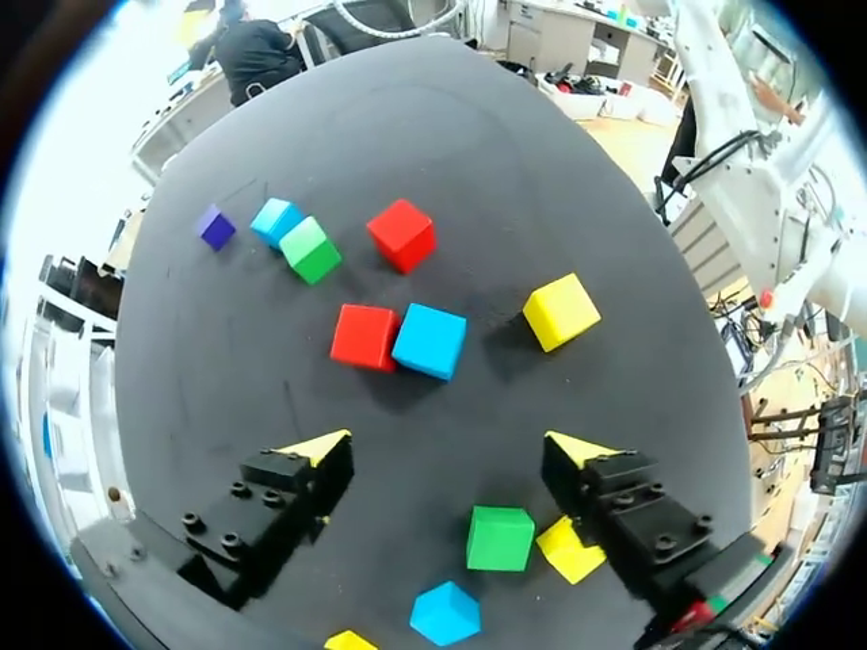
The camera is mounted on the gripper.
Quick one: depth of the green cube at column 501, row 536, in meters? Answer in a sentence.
Relative to the camera, the green cube at column 501, row 536 sits at a depth of 0.113 meters.

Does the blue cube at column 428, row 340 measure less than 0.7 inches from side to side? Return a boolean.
false

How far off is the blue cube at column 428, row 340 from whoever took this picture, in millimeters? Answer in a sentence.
The z-distance from the camera to the blue cube at column 428, row 340 is 143 millimeters.

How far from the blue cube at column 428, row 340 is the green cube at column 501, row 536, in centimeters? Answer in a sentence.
The green cube at column 501, row 536 and the blue cube at column 428, row 340 are 10.8 centimeters apart.

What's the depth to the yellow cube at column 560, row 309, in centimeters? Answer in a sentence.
The camera is separated from the yellow cube at column 560, row 309 by 14.1 centimeters.

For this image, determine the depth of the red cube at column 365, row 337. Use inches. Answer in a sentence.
Seen from the camera, the red cube at column 365, row 337 lies at a depth of 5.7 inches.

